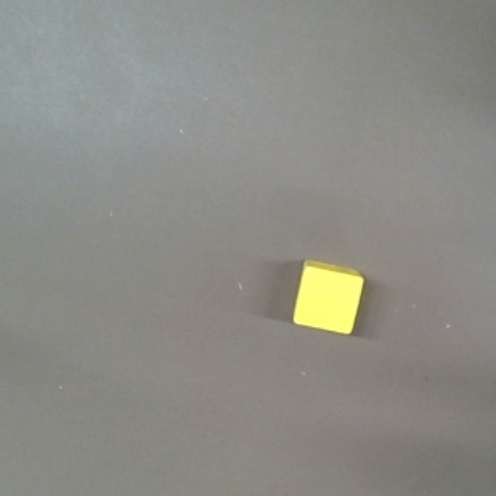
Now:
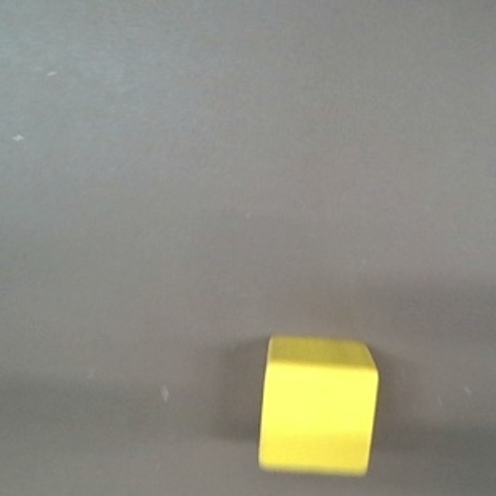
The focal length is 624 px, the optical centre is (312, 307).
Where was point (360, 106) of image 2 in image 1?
[371, 138]
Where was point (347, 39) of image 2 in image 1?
[369, 102]
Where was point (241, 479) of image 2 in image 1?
[276, 343]
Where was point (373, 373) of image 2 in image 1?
[360, 283]
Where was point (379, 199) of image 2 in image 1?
[376, 191]
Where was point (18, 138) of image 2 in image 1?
[183, 132]
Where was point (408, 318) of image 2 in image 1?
[384, 260]
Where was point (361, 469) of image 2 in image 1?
[348, 332]
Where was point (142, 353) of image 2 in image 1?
[231, 261]
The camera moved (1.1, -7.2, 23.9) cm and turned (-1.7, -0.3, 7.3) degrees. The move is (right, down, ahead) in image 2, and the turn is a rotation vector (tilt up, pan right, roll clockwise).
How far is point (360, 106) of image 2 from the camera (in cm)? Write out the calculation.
Same point in image 1: (371, 138)
Lens distortion: small
With the camera's turn undone = (371, 138) rotated by (1.7, 0.3, -7.3) degrees = (351, 112)
Parallax in x = 351 - 360 = -9 px, too small to triangulate
Depth by eye ≈ 29.2 cm
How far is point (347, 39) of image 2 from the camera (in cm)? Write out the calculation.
Same point in image 1: (369, 102)
Lens distortion: small
With the camera's turn undone = (369, 102) rotated by (1.7, 0.3, -7.3) degrees = (345, 75)
Parallax in y = 75 - 39 = 36 px
Pixels from centre = 75 - 307 = -232 px
Depth = (focal length * move down - pixels from centre * move ahead) / parallax = (624 * (-7.2) - (-232) * 23.9) / 36 = (-4492.8 - (-5544.8)) / 36 = 1052 / 36 = 29.2 cm
